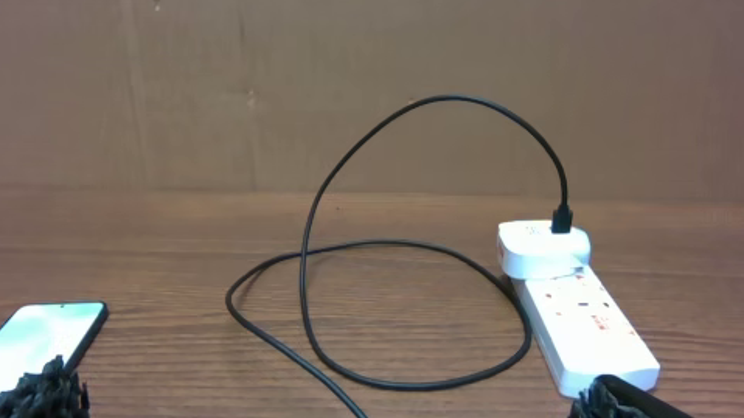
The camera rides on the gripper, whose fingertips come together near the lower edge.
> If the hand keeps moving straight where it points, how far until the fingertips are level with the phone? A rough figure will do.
24 cm
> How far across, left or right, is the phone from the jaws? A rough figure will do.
23 cm to the left
